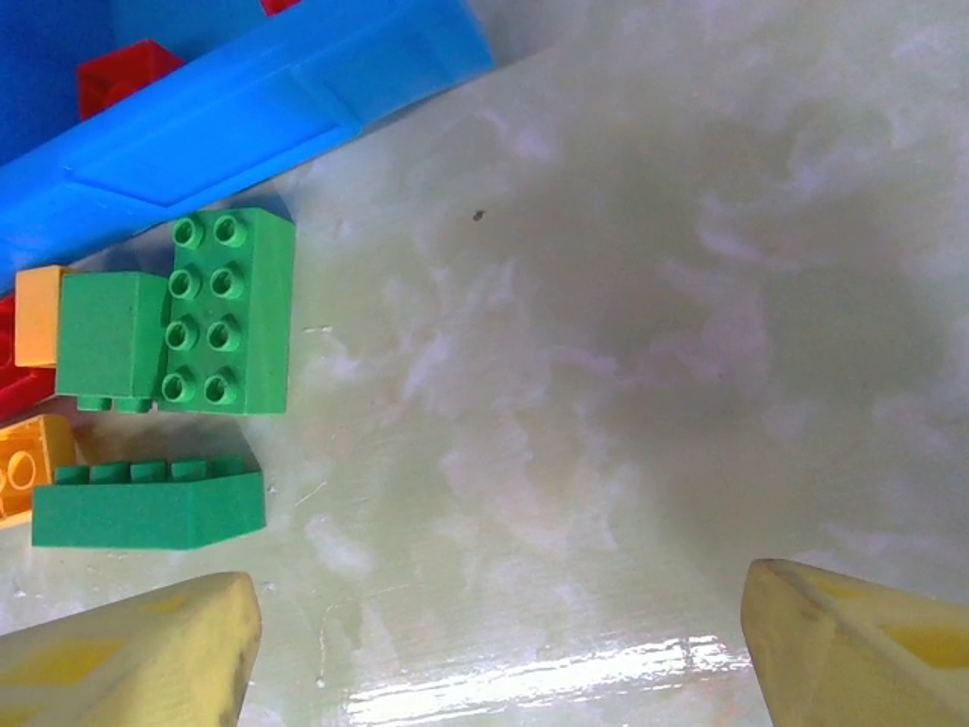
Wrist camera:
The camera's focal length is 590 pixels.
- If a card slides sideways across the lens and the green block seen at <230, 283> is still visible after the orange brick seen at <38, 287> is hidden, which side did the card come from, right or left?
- Left
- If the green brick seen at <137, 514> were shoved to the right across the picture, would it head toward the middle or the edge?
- The middle
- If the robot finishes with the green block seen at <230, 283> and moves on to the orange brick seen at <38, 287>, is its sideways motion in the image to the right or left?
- Left
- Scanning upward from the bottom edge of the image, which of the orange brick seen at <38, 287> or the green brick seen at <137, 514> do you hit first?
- The green brick
